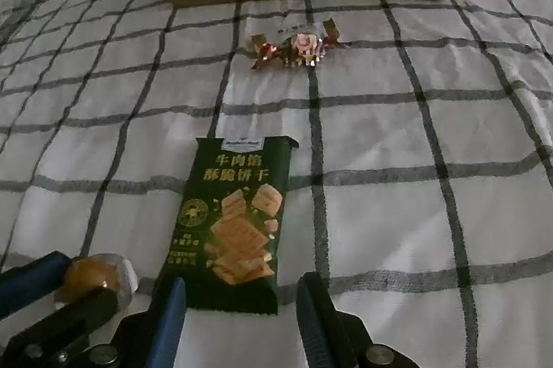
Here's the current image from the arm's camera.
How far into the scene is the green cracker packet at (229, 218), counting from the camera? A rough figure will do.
16cm.
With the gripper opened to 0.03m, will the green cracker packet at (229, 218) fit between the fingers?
No.
